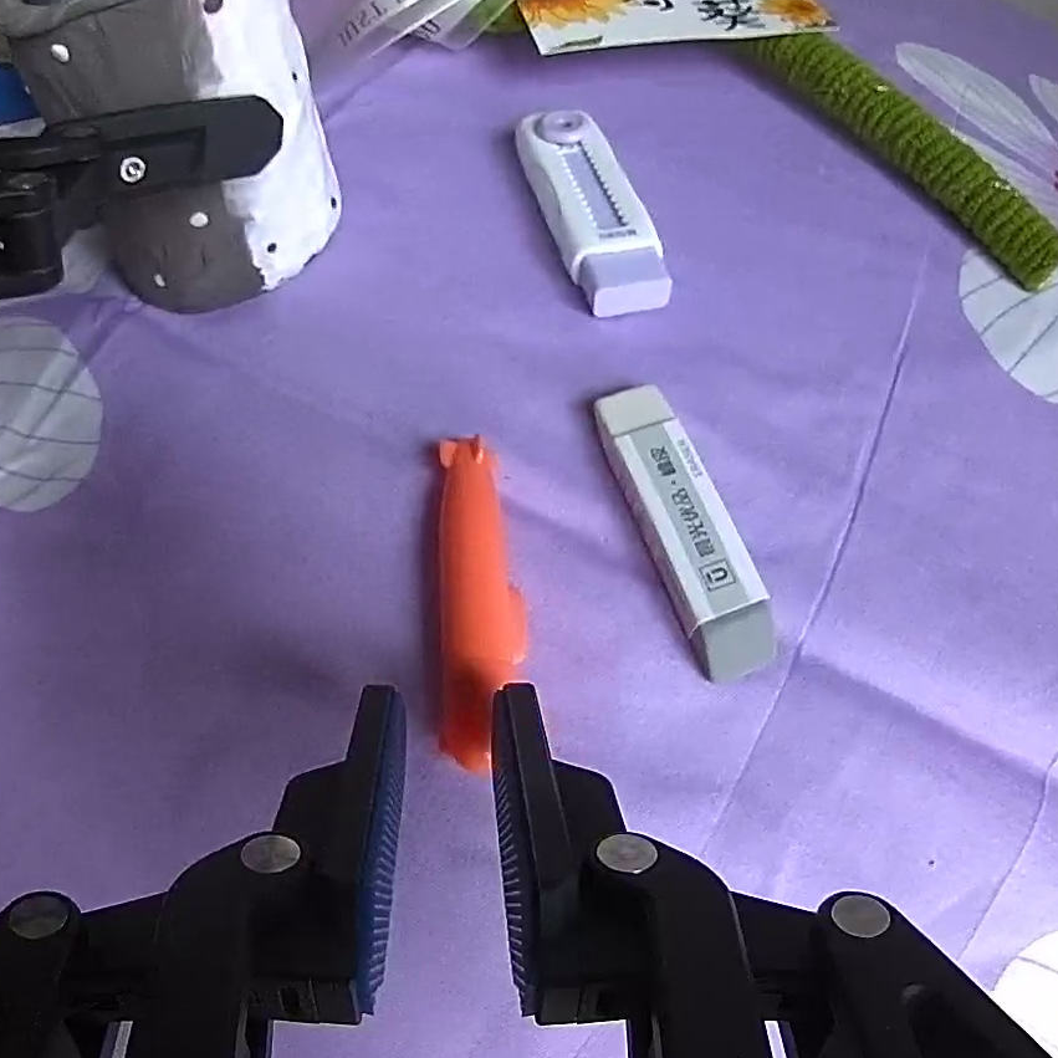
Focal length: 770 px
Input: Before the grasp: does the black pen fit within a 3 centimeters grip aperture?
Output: I can't find the black pen in this picture.
Input: Find the orange pen. Give the pixel, then the depth in cm.
Output: (x=473, y=567), 15 centimeters
